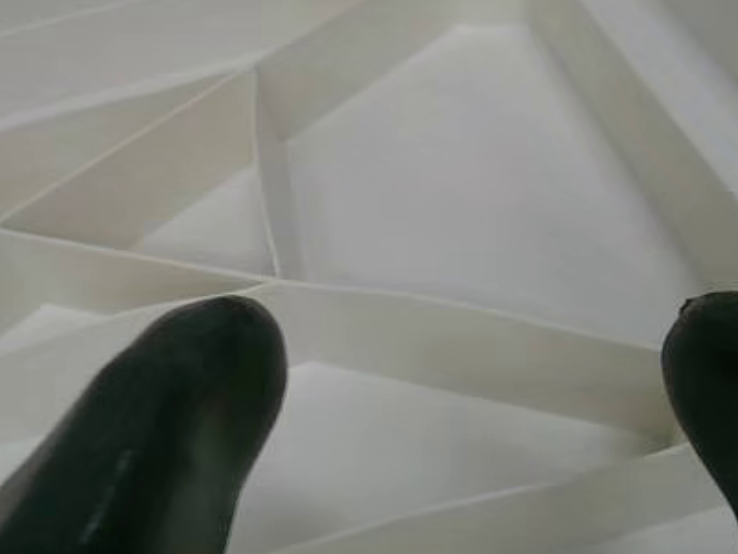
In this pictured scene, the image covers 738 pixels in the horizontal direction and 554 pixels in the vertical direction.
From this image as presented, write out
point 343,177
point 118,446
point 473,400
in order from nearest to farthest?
point 118,446
point 473,400
point 343,177

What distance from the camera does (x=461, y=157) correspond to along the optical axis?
8.72 inches

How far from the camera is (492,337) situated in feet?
0.505

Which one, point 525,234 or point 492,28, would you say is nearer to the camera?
point 525,234

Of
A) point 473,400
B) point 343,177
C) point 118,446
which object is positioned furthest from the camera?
point 343,177

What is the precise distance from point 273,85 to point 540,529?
0.162 m

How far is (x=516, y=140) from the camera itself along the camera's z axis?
22.2 centimetres

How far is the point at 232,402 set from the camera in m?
0.080

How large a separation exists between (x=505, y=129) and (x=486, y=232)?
45 mm

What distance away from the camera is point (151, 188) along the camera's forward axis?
0.224 meters

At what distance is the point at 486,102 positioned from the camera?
23.8 cm

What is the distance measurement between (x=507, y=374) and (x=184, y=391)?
0.320 ft

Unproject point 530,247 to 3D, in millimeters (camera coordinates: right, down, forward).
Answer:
(42, -7, 191)

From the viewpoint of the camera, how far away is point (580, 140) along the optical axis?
216 mm

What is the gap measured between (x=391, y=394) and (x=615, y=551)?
59mm

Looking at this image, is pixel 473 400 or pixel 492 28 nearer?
pixel 473 400

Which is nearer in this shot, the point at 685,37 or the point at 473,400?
the point at 473,400

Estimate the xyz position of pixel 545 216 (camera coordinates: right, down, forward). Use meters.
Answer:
(0.048, -0.016, 0.197)

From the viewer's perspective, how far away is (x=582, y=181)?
204mm

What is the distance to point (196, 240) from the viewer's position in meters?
0.220

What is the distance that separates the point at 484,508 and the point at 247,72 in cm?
15.5

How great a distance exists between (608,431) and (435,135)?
115mm

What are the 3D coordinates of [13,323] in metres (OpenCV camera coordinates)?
(-0.097, 0.013, 0.209)
